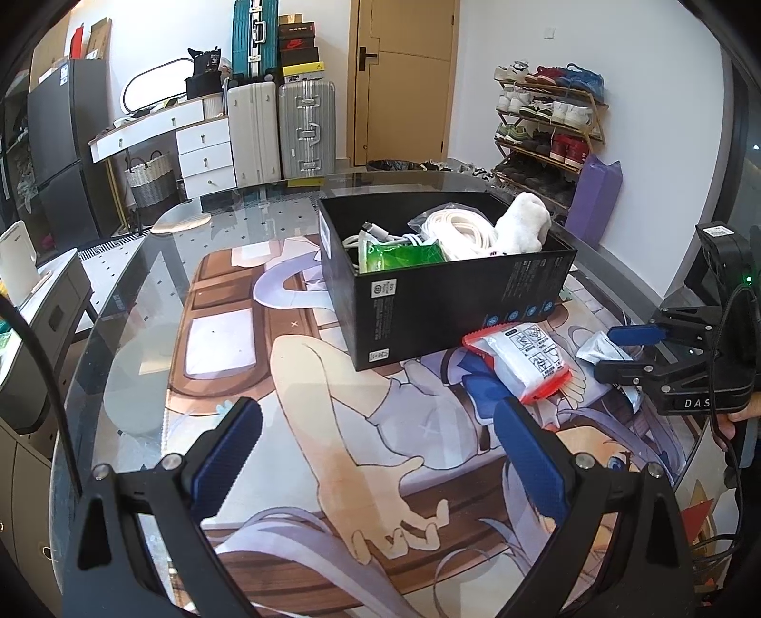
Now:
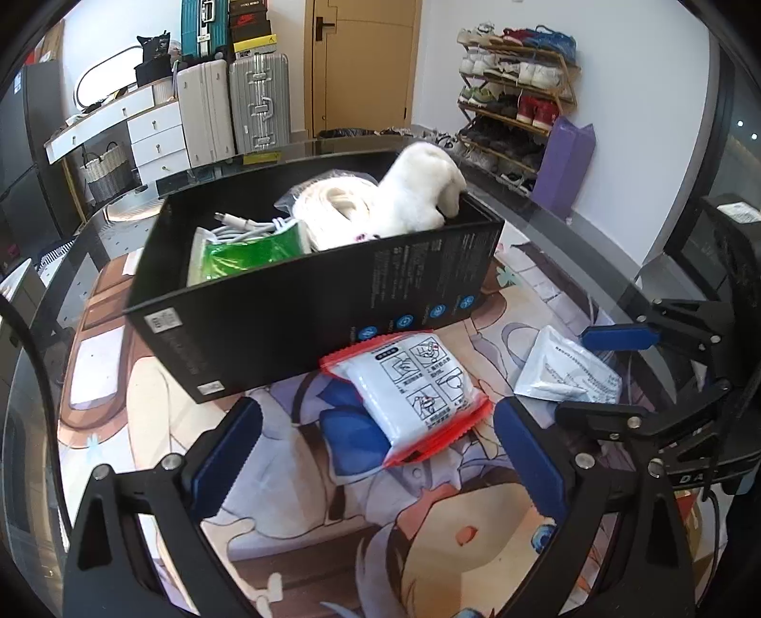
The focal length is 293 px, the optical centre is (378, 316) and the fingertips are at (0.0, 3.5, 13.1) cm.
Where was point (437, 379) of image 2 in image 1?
[543, 350]
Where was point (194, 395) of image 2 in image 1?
[357, 363]
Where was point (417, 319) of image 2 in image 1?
[520, 315]
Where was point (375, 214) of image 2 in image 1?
[500, 239]
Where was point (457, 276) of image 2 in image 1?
[547, 286]
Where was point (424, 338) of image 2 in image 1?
[530, 325]
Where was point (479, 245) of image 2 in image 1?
[563, 265]
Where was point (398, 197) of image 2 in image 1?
[517, 229]
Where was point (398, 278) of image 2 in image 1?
[520, 282]
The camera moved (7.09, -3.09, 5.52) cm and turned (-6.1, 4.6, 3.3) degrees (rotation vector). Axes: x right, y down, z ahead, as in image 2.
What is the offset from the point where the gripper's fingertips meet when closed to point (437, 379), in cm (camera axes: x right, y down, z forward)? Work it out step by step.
Same point in image 1: (543, 350)
Lens distortion: too large to triangulate
Depth by eye: about 12.9 cm
Right of the camera = (x - centre x) * depth / focal length = (437 - 378) * 12.9 / 293 = 2.6 cm
Down from the camera = (y - centre y) * depth / focal length = (379 - 316) * 12.9 / 293 = 2.8 cm
Offset = (right, down, depth) - fingertips = (2.6, 2.8, 12.9) - (0.0, 3.5, 13.1) = (2.6, -0.7, -0.2) cm
Between the fingers? maybe
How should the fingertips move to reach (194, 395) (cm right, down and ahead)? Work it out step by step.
Same point in image 1: (357, 363)
Lens distortion: too large to triangulate
Depth by eye: about 12.6 cm
Right of the camera: about -9.6 cm
Down from the camera: about 4.1 cm
Offset = (right, down, depth) - fingertips = (-9.6, 4.1, 12.6) - (0.0, 3.5, 13.1) = (-9.6, 0.6, -0.5) cm
Between the fingers? no
